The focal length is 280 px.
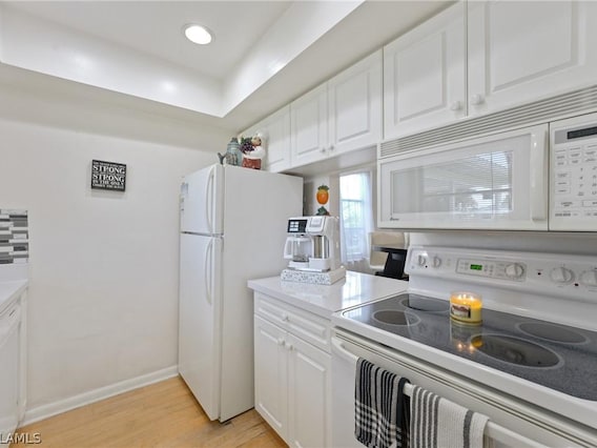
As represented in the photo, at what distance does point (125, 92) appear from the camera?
6.60ft

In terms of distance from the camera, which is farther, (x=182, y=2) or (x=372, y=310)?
(x=182, y=2)

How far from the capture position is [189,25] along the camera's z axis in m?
1.77

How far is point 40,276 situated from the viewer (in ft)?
6.41

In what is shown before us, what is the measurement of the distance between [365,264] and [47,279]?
7.40ft

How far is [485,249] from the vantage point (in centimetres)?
124

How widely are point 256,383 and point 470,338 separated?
1388 mm

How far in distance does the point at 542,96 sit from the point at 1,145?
2.92 meters

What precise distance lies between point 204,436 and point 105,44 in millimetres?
2662

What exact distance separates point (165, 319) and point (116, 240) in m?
0.78

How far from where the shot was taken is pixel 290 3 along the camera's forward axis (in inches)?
62.3

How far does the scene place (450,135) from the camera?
1.11 metres

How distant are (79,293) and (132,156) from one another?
113 centimetres

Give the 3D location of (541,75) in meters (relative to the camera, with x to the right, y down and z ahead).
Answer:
(0.81, -0.49, 0.91)

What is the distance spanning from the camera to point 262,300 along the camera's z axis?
1.76 metres

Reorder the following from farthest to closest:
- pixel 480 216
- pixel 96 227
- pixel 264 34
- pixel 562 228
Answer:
pixel 96 227, pixel 264 34, pixel 480 216, pixel 562 228

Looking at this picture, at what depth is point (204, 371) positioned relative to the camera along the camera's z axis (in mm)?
1922

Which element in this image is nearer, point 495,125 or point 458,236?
point 495,125

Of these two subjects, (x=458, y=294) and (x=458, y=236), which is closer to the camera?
(x=458, y=294)

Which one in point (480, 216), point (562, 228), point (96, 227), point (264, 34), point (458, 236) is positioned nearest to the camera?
point (562, 228)

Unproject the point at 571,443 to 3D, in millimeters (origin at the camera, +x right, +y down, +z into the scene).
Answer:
(564, 453, 565)

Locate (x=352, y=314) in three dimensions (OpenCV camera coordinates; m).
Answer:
(0.22, 0.37, 1.14)

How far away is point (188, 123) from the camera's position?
2.54m
